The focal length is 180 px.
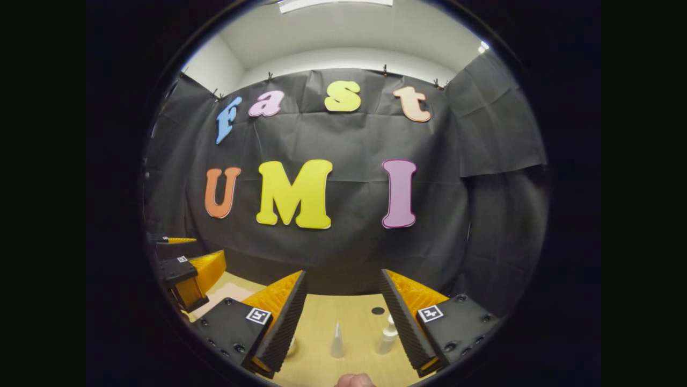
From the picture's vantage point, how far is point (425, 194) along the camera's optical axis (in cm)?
78.2

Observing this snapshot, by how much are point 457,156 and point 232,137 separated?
4.543ft

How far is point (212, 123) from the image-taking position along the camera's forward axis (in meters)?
0.892

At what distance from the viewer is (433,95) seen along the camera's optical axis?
808 mm

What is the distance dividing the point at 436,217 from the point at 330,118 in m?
0.788

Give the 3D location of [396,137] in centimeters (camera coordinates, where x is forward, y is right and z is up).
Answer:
(77.8, 28.1, 40.5)

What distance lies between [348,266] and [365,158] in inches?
22.58

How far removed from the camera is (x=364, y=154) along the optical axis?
2.543ft

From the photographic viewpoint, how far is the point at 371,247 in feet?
2.555

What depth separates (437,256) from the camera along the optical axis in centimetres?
79.7

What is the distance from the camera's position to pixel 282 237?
0.789 metres

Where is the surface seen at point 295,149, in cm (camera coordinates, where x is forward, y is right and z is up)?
(79.0, -21.6, 33.3)

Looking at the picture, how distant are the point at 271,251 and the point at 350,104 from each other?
0.959m

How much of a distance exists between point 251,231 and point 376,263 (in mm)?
644

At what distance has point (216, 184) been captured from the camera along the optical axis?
2.785 feet

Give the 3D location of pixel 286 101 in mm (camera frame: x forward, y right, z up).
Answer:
(806, -309, 711)

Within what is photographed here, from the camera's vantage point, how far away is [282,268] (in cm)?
79.5

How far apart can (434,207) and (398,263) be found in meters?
0.361
